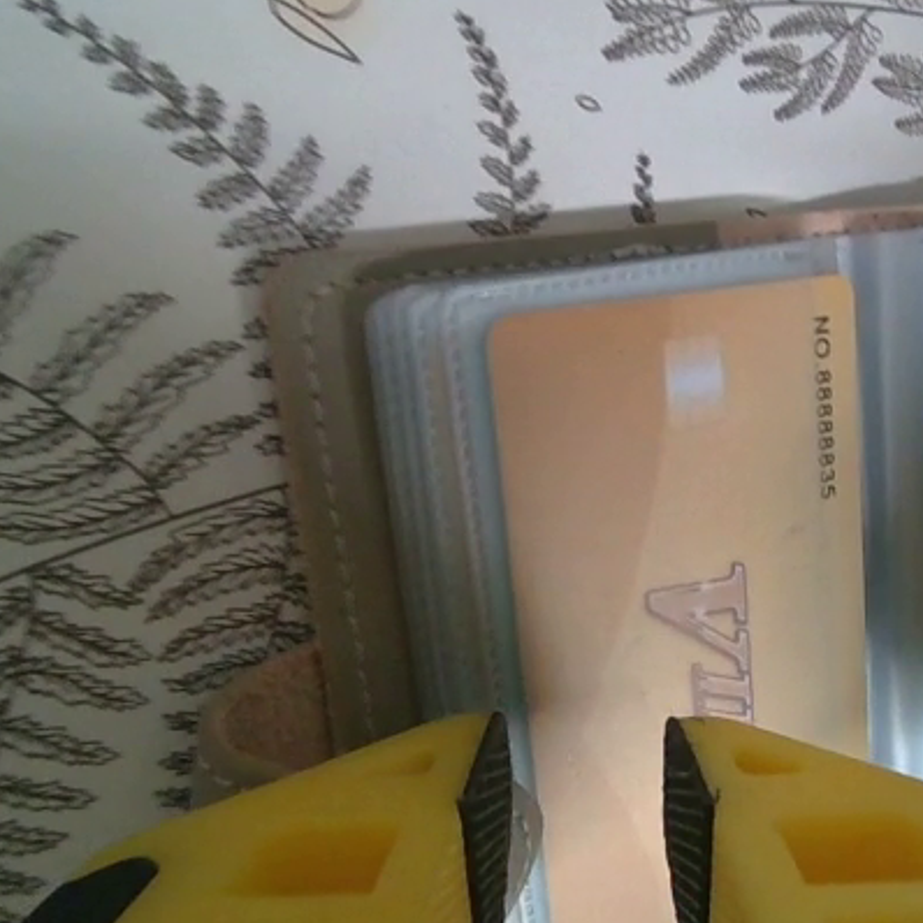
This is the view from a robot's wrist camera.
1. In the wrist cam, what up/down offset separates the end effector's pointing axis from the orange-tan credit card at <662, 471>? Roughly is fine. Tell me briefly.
About 0.02 m up.
